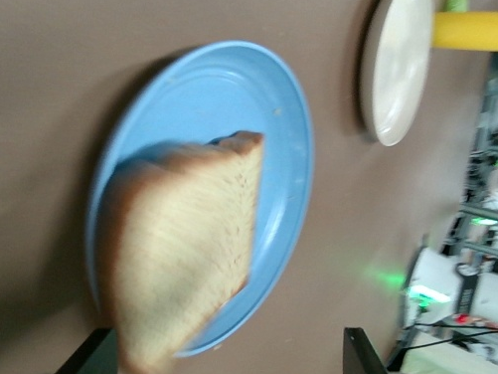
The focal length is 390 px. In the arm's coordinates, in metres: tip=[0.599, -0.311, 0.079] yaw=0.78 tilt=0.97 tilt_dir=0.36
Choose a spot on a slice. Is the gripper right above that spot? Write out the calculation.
Slice: pixel (183, 246)
Where the gripper would land: (162, 296)
Offset right in the image ≈ 0.020 m
Offset up in the image ≈ 0.018 m
Image right, in the arm's axes = (cos(yaw), sin(yaw)) = (cos(0.78), sin(0.78)) = (0.711, 0.703)
Image up, in the arm's axes = (-sin(yaw), cos(yaw)) = (-0.703, 0.711)
Move = offset right × image right + offset up × image up = 0.020 × (0.711, 0.703) + 0.018 × (-0.703, 0.711) = (0.002, 0.027) m
New position = tip + move = (0.599, -0.311) + (0.002, 0.027) = (0.601, -0.284) m
Length of the move = √(0.002² + 0.027²) = 0.027 m
Lined up (within 0.02 m)? 0.027 ≥ 0.02, so no
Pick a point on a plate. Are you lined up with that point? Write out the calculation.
Plate: pixel (234, 86)
Where the gripper would land: (162, 296)
Offset right in the image ≈ 0.104 m
Offset up in the image ≈ 0.083 m
Image right, in the arm's axes = (cos(yaw), sin(yaw)) = (cos(0.78), sin(0.78)) = (0.711, 0.703)
Image up, in the arm's axes = (-sin(yaw), cos(yaw)) = (-0.703, 0.711)
Move = offset right × image right + offset up × image up = 0.104 × (0.711, 0.703) + 0.083 × (-0.703, 0.711) = (0.016, 0.132) m
New position = tip + move = (0.599, -0.311) + (0.016, 0.132) = (0.615, -0.179) m
Length of the move = √(0.016² + 0.132²) = 0.133 m
Lined up (within 0.02 m)? 0.133 ≥ 0.02, so no
